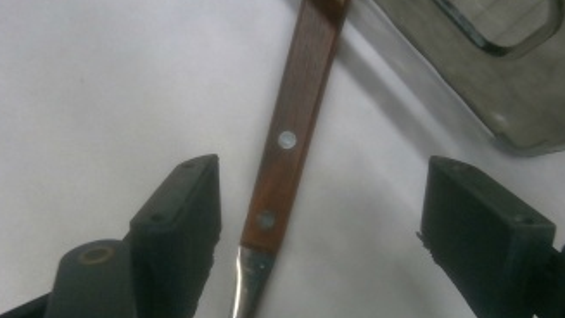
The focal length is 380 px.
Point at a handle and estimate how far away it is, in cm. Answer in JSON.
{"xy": [294, 121], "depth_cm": 12.5}
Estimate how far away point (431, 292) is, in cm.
12.5
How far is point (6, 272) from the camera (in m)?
0.133
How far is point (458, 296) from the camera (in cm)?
12.5
